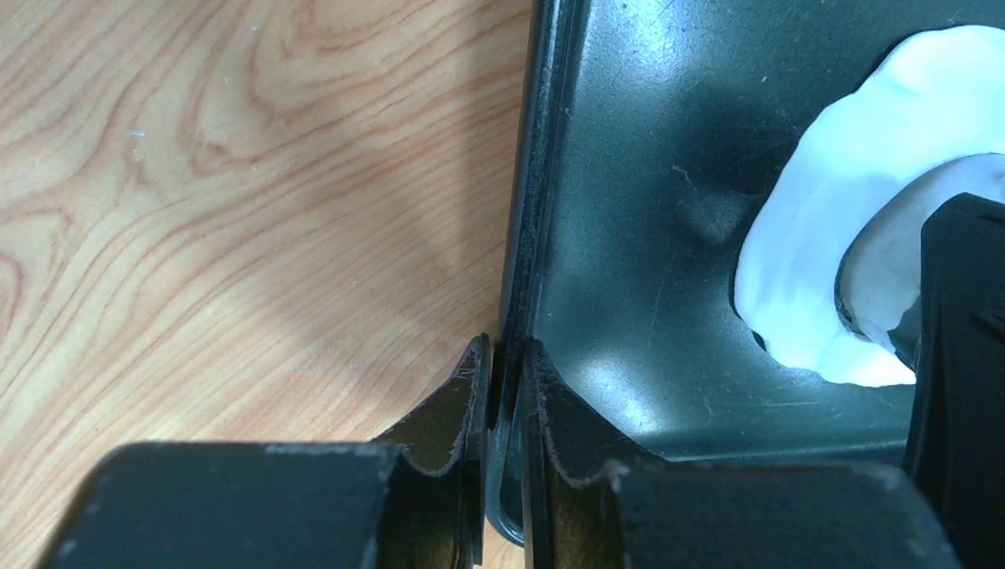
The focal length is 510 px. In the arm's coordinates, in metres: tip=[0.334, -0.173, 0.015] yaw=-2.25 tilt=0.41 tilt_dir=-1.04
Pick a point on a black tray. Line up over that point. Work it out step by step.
Black tray: pixel (682, 88)
Where the gripper would land: (504, 338)
Error right in the image ≈ 0.043 m
Error up in the image ≈ 0.071 m
Image right, in the arm's axes = (cos(yaw), sin(yaw)) = (cos(-2.25), sin(-2.25)) = (-0.628, -0.778)
Image up, in the arm's axes = (-sin(yaw), cos(yaw)) = (0.778, -0.628)
Move = error right × image right + error up × image up = 0.043 × (-0.628, -0.778) + 0.071 × (0.778, -0.628) = (0.028, -0.078) m
New position = tip + move = (0.334, -0.173) + (0.028, -0.078) = (0.362, -0.251) m
Distance to move = √(0.028² + (-0.078)²) = 0.083 m
Lined up to begin with (within 0.02 m)? 0.083 ≥ 0.02, so no
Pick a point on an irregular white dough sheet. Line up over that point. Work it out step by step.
Irregular white dough sheet: pixel (919, 119)
Where the gripper would land: (504, 338)
Error right in the image ≈ 0.111 m
Error up in the image ≈ 0.064 m
Image right, in the arm's axes = (cos(yaw), sin(yaw)) = (cos(-2.25), sin(-2.25)) = (-0.628, -0.778)
Image up, in the arm's axes = (-sin(yaw), cos(yaw)) = (0.778, -0.628)
Move = error right × image right + error up × image up = 0.111 × (-0.628, -0.778) + 0.064 × (0.778, -0.628) = (-0.020, -0.127) m
New position = tip + move = (0.334, -0.173) + (-0.020, -0.127) = (0.314, -0.300) m
Distance to move = √((-0.020)² + (-0.127)²) = 0.129 m
Lined up to begin with (within 0.02 m)? 0.129 ≥ 0.02, so no
